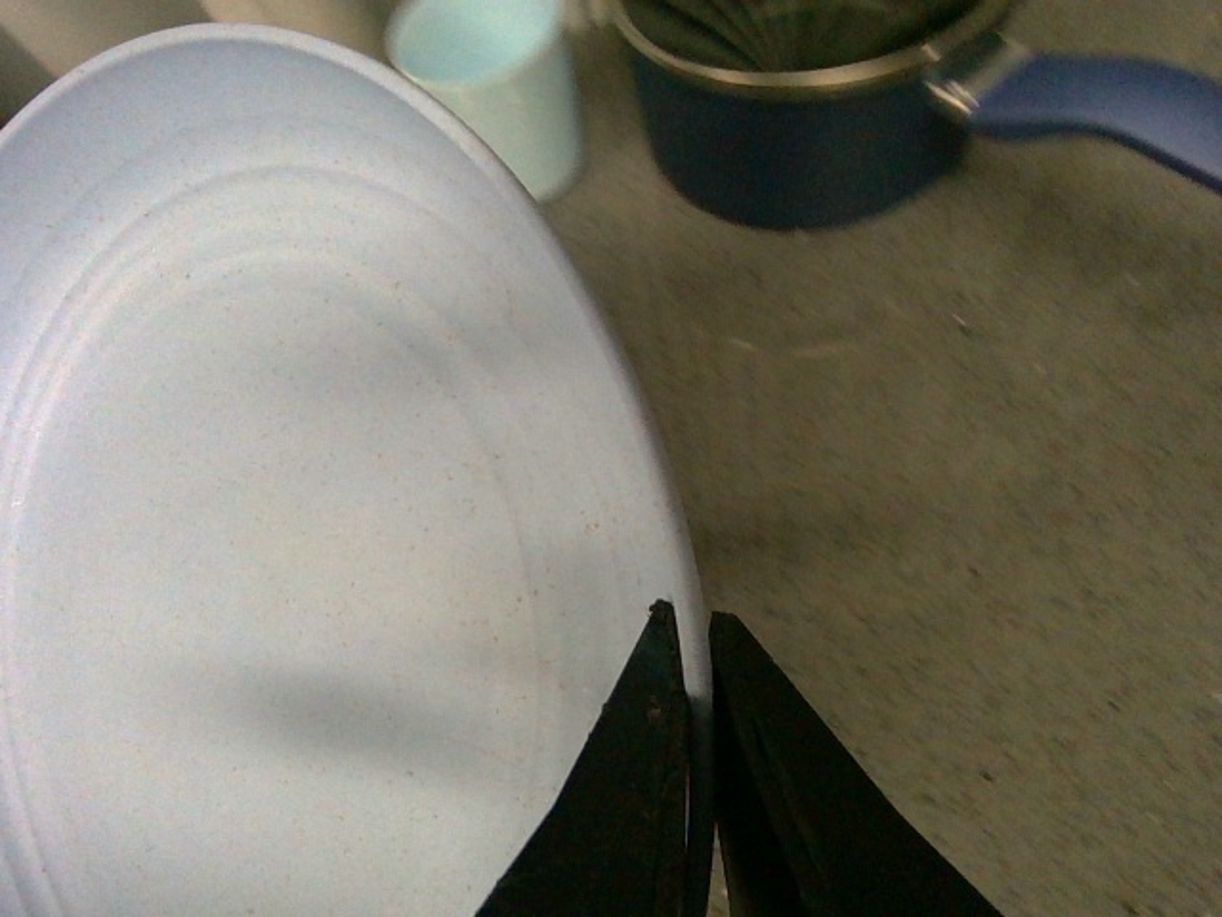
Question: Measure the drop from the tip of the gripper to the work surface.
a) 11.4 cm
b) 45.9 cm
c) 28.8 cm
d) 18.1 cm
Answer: d

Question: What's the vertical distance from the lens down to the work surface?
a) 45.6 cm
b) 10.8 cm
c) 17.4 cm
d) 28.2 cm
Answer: d

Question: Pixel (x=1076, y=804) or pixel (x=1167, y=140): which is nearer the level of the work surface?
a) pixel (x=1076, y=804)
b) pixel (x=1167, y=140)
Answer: a

